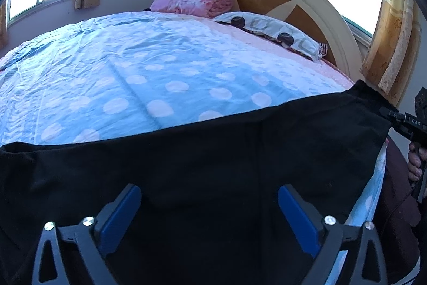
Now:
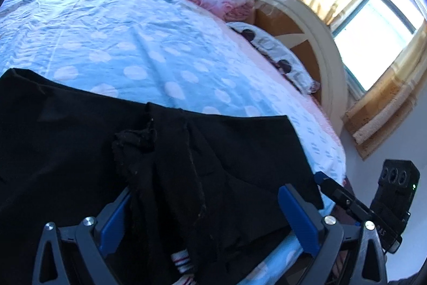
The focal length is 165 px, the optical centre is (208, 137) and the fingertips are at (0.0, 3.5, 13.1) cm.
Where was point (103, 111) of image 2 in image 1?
[84, 160]
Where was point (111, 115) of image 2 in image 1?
[91, 161]
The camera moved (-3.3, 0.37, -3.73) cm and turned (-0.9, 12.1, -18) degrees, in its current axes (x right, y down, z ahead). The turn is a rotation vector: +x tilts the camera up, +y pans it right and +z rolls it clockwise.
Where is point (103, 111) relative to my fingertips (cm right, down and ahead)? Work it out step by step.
Match in image 1: (84, 160)
Lens distortion: too large to triangulate
Depth by eye: about 11.8 cm
Right of the camera: about -8.9 cm
Down from the camera: about -2.2 cm
From the fingertips = (right, down, depth) - fingertips = (-8.9, -2.2, 11.8) - (0.0, 3.5, 13.1) = (-8.9, -5.7, -1.3) cm
Between the fingers? no
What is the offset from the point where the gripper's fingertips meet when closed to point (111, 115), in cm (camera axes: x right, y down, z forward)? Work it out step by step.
Match in image 1: (91, 161)
Lens distortion: too large to triangulate
Depth by eye: about 12.1 cm
Right of the camera: about -8.2 cm
Down from the camera: about -1.8 cm
From the fingertips = (right, down, depth) - fingertips = (-8.2, -1.8, 12.1) - (0.0, 3.5, 13.1) = (-8.2, -5.3, -1.0) cm
Between the fingers? no
